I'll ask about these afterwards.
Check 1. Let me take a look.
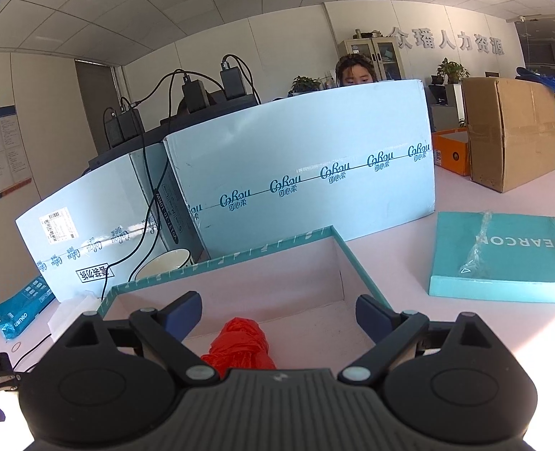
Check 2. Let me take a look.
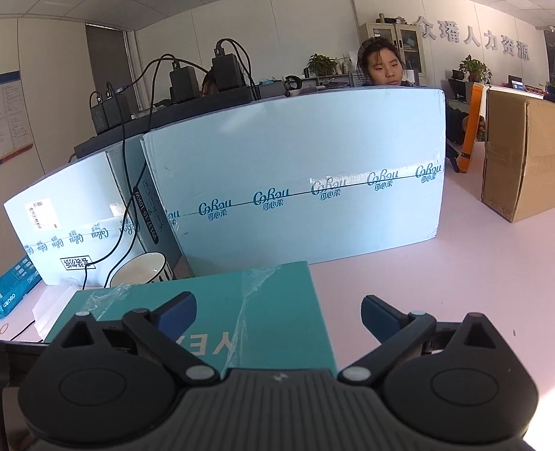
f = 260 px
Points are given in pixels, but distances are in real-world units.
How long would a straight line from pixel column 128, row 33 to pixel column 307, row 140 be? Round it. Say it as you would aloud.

Four hundred forty-one centimetres

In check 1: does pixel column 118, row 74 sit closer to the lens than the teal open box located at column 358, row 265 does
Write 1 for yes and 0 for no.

0

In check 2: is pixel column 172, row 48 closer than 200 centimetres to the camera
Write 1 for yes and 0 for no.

0

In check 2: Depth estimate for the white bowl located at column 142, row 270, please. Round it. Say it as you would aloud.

Forty-two centimetres

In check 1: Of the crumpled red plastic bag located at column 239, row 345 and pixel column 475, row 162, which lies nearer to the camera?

The crumpled red plastic bag located at column 239, row 345

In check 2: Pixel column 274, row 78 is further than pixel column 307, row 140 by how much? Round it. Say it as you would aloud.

Three hundred centimetres

